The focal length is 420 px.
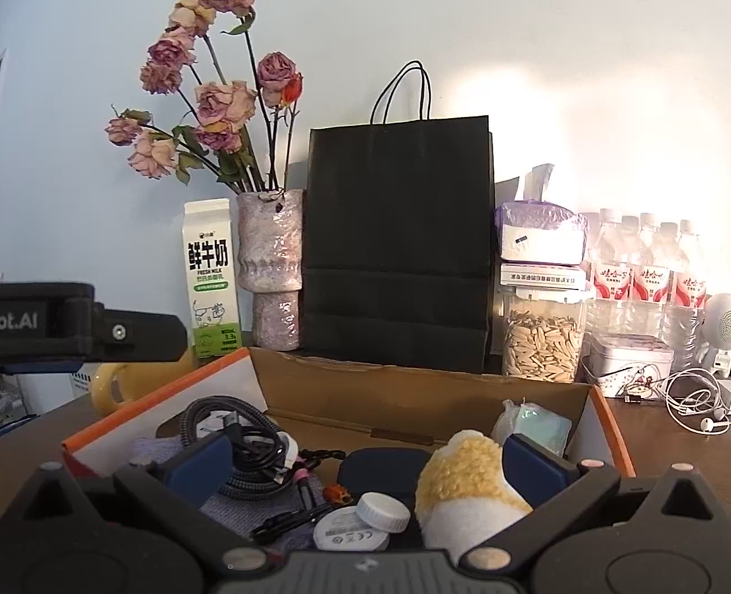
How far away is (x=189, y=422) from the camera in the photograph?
0.815ft

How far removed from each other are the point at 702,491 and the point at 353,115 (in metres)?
0.660

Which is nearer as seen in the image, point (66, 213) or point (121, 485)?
point (121, 485)

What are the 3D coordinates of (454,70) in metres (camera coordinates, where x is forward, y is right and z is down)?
(0.555, 0.132, -0.347)

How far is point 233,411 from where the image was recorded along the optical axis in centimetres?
27.6

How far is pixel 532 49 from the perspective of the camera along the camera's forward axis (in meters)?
0.506

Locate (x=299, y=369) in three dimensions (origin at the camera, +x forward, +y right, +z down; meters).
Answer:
(0.388, -0.063, 0.068)

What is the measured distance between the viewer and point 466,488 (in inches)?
7.04

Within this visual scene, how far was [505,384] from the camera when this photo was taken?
0.322 meters

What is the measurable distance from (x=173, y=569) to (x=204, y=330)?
57.8 cm

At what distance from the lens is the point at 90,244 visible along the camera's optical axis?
930 millimetres

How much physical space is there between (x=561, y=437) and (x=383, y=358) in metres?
0.309

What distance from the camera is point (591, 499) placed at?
0.217 ft

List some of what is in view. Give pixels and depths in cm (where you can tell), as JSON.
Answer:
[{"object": "navy pouch", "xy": [384, 464], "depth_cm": 27.4}, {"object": "white cap", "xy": [384, 511], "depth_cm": 19.9}, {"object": "yellow-and-white plush", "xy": [465, 489], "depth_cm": 17.9}, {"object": "pale green packet", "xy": [535, 428]}, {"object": "coiled braided cable", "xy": [239, 439]}, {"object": "orange-edged cardboard box", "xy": [423, 400], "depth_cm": 35.0}]

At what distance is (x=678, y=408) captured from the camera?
1.165ft

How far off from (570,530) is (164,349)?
0.147m

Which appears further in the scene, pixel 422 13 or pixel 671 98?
pixel 422 13

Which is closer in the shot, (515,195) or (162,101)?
(515,195)
